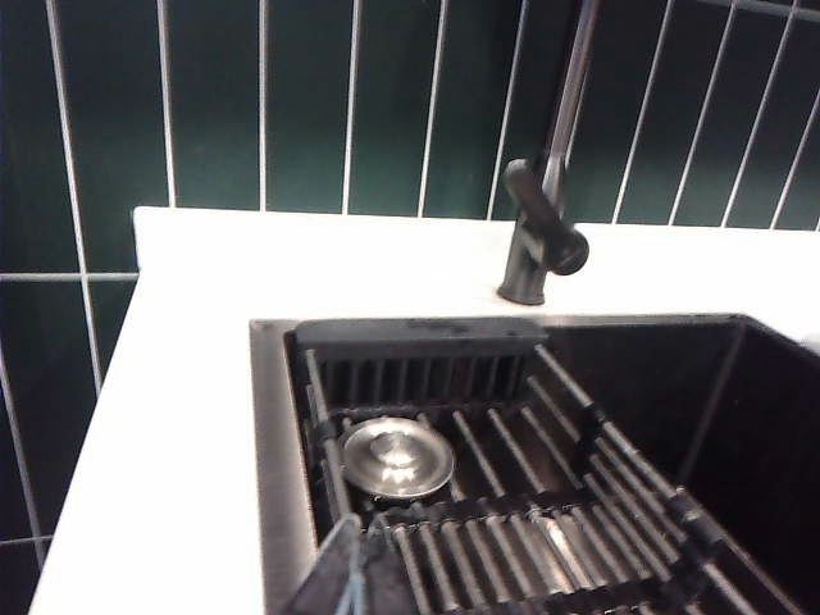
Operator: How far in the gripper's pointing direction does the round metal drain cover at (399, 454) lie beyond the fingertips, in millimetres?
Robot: 244
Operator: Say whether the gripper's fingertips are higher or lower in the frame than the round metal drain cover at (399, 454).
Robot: lower
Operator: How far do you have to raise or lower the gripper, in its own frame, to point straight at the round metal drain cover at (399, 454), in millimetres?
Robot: down: 209
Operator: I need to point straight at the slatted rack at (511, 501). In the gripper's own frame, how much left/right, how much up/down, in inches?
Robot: right: 2.7, down: 9.1
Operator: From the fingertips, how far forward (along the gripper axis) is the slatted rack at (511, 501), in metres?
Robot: 0.224
